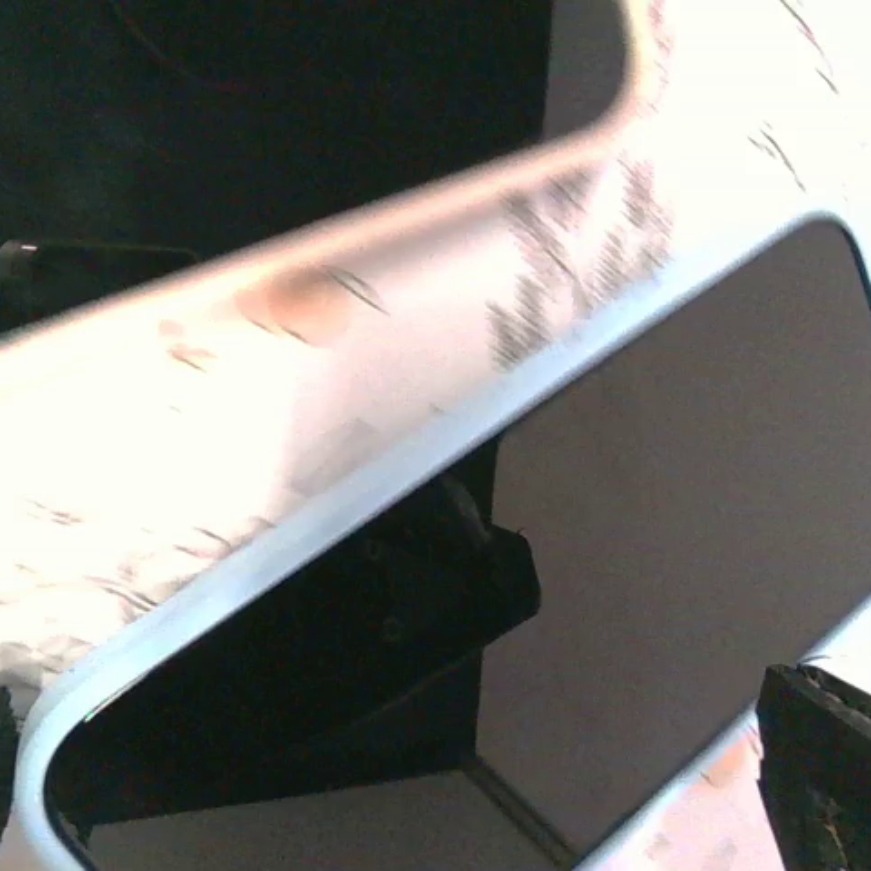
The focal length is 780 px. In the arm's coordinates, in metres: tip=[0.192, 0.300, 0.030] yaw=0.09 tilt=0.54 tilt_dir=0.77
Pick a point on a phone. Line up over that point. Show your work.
Phone: pixel (699, 485)
Where the gripper would land: (332, 654)
Gap right in the image ≈ 0.069 m
Gap up in the image ≈ 0.020 m
Image right, in the arm's axes = (cos(yaw), sin(yaw)) = (cos(0.09), sin(0.09)) = (0.996, 0.090)
Image up, in the arm's axes = (-sin(yaw), cos(yaw)) = (-0.090, 0.996)
Move = gap right * image right + gap up * image up = 0.069 * (0.996, 0.090) + 0.020 * (-0.090, 0.996) = (0.067, 0.026) m
Goal = tip + move = (0.192, 0.300) + (0.067, 0.026) = (0.259, 0.326) m
Length of the move = sqrt(0.067^2 + 0.026^2) = 0.072 m
Lined up before moving (within 0.02 m)? 0.072 >= 0.02, so no
